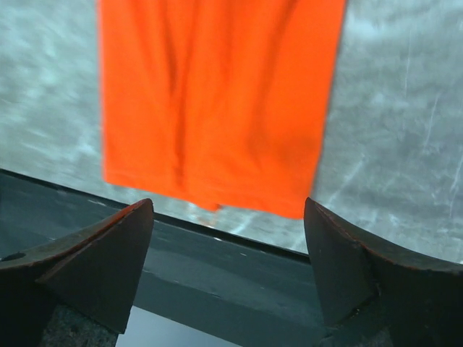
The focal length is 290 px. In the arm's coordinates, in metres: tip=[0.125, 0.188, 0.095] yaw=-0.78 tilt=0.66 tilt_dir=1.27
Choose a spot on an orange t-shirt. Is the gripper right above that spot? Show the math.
Orange t-shirt: pixel (215, 84)
Spot straight below the gripper: (267, 166)
Error right in the image: about -0.041 m
Error up in the image: about 0.062 m
Image right, in the arm's axes = (cos(yaw), sin(yaw)) = (cos(-0.78), sin(-0.78)) = (0.711, -0.703)
Image up, in the arm's axes = (-sin(yaw), cos(yaw)) = (0.703, 0.711)
Move = error right * image right + error up * image up = -0.041 * (0.711, -0.703) + 0.062 * (0.703, 0.711) = (0.014, 0.073) m
New position = tip + move = (0.125, 0.188) + (0.014, 0.073) = (0.139, 0.261) m
Distance to move = sqrt(0.014^2 + 0.073^2) = 0.074 m
Lined up (within 0.02 m)? 0.074 >= 0.02, so no
